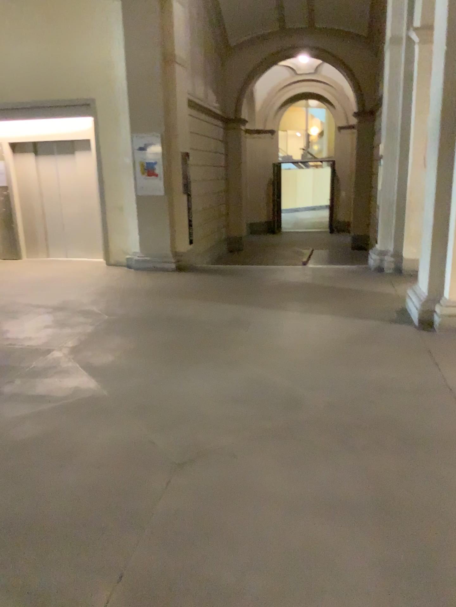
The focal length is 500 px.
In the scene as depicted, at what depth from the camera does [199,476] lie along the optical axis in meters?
2.54

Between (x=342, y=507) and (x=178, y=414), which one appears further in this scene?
(x=178, y=414)

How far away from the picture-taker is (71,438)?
292cm

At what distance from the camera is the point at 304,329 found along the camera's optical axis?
4.79m

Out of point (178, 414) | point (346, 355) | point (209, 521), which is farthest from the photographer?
point (346, 355)

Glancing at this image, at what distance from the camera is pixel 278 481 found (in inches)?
97.8

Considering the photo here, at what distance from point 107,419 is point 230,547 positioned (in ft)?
4.44

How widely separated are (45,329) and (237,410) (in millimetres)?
2569

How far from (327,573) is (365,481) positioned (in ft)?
2.16

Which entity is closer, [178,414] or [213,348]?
[178,414]

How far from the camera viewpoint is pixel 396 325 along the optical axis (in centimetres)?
487

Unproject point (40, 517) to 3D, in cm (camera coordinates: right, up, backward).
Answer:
(-84, -99, -226)

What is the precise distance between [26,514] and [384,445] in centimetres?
186

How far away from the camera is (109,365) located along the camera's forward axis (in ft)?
13.2

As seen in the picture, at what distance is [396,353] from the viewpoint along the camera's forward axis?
4.14 metres

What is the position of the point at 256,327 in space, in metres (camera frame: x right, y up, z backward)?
(0.29, -0.30, -4.89)

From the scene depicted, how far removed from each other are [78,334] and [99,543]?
115 inches

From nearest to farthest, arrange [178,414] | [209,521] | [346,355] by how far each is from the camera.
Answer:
[209,521] → [178,414] → [346,355]

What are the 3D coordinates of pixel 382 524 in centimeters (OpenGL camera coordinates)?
(67, -99, -217)

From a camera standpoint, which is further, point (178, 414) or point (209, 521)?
point (178, 414)

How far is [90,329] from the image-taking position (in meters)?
4.92

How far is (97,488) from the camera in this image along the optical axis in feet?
8.06

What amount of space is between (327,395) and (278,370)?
564 millimetres
